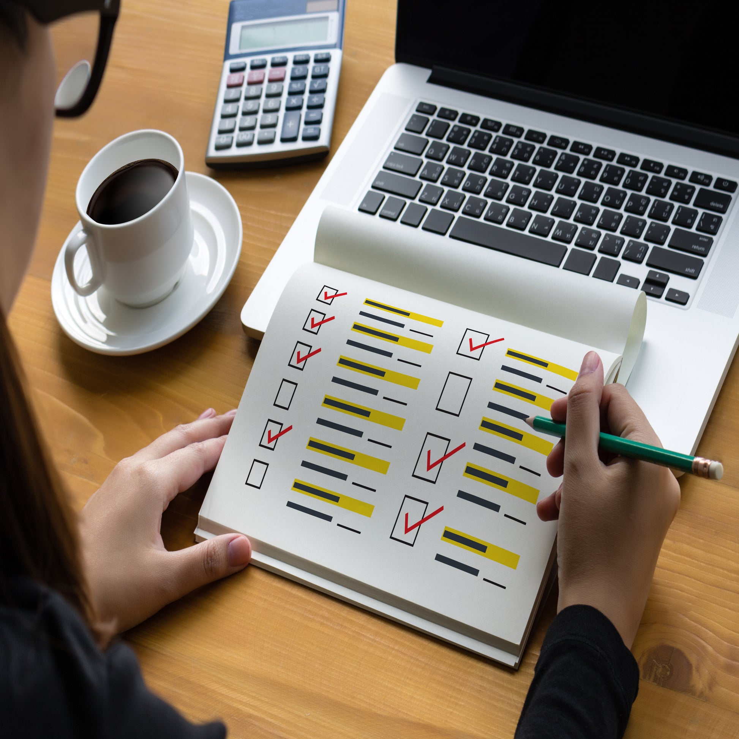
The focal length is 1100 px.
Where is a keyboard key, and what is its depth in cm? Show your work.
Pixel: (508, 241)
Edges: (453, 226), (563, 257)
Apparent span = sqrt((563 - 453)^2 + (257 - 226)^2) = 114 px
True span ≈ 8.9 cm
Distance = focal length * true span / apparent span = 1100 * 8.9 / 114 = 85.9 cm
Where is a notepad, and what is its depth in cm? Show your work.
Pixel: (414, 426)
Edges: (355, 600), (477, 249)
Apparent span = sqrt((477 - 355)^2 + (600 - 249)^2) = 372 px
True span ≈ 25.6 cm
Distance = focal length * true span / apparent span = 1100 * 25.6 / 372 = 75.7 cm
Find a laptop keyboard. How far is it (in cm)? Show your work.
Pixel: (551, 199)
Edges: (386, 161), (714, 235)
Apparent span = sqrt((714 - 386)^2 + (235 - 161)^2) = 336 px
True span ≈ 26.9 cm
Distance = focal length * true span / apparent span = 1100 * 26.9 / 336 = 88.1 cm
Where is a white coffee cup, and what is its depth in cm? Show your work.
Pixel: (138, 239)
Edges: (126, 304), (144, 130)
Apparent span = sqrt((144 - 126)^2 + (304 - 130)^2) = 175 px
True span ≈ 13.0 cm
Distance = focal length * true span / apparent span = 1100 * 13.0 / 175 = 81.7 cm
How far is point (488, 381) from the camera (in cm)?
75.2
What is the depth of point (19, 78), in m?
0.580
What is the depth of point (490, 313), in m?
0.791
